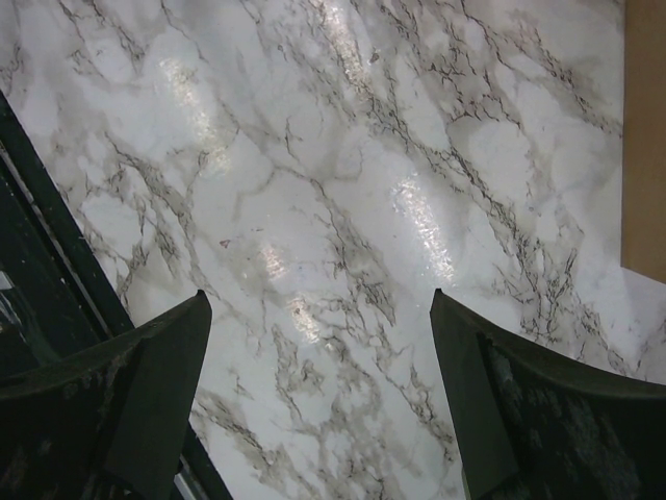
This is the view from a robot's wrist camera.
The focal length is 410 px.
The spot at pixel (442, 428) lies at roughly 0.36 m from the camera.
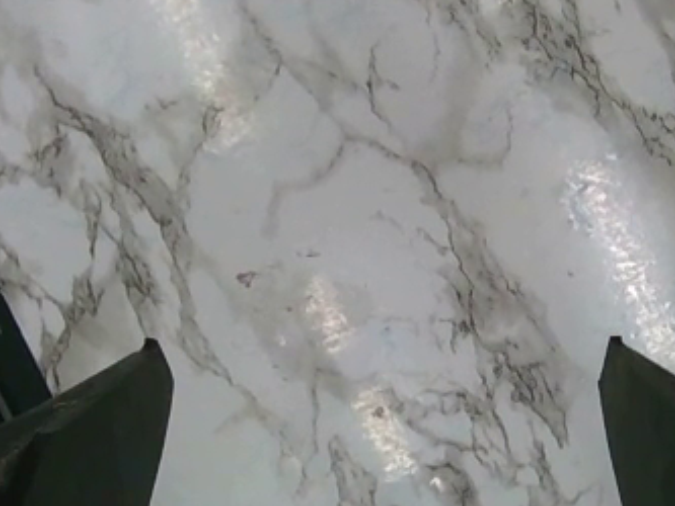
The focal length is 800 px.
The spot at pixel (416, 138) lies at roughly 0.33 m from the camera.
